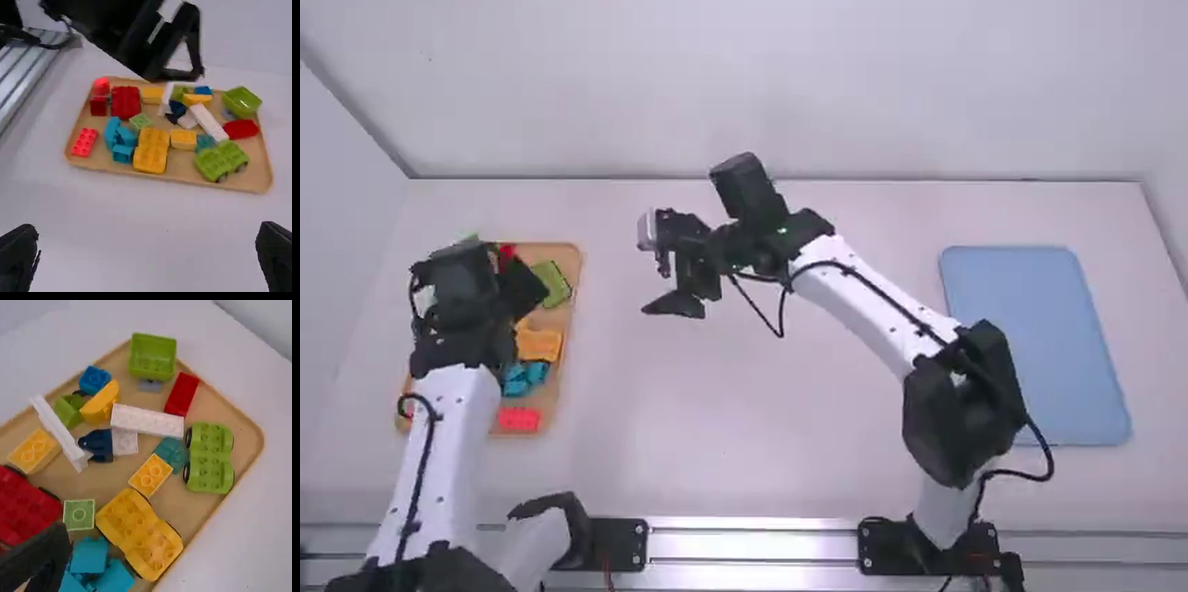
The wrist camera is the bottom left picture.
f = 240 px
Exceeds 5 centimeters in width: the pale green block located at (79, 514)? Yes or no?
No
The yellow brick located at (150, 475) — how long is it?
Roughly 4.8 centimeters
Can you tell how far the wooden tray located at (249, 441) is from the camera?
Roughly 35.3 centimeters
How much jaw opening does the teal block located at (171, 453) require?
Roughly 4.3 centimeters
